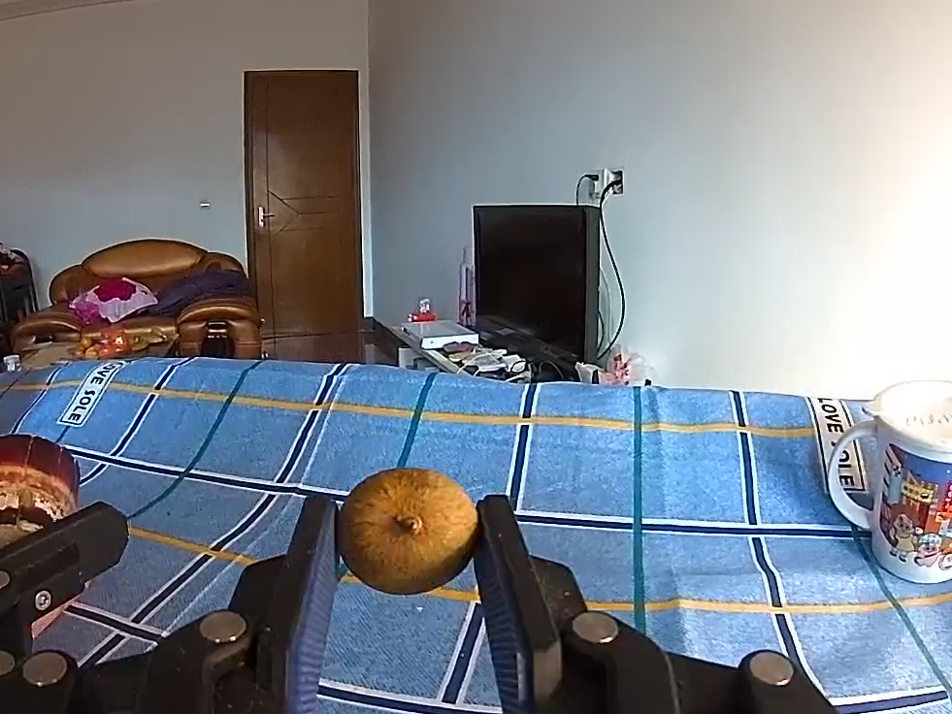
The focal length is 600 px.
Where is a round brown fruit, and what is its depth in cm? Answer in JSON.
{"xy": [410, 542], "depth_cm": 10.5}
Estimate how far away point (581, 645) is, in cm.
7.3
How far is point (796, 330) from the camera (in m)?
1.07
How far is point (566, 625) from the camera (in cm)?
7.9
